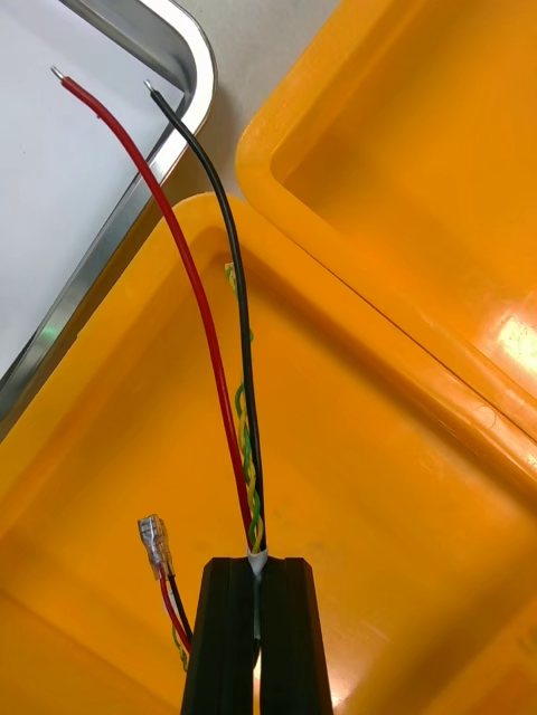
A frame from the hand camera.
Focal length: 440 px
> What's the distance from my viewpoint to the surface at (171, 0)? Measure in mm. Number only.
209
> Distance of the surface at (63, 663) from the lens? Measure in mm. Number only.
283
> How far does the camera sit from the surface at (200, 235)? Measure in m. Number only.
0.193
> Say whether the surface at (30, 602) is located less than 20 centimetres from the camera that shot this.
No.
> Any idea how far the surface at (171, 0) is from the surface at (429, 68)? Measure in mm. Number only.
141
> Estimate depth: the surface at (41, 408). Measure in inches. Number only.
7.9
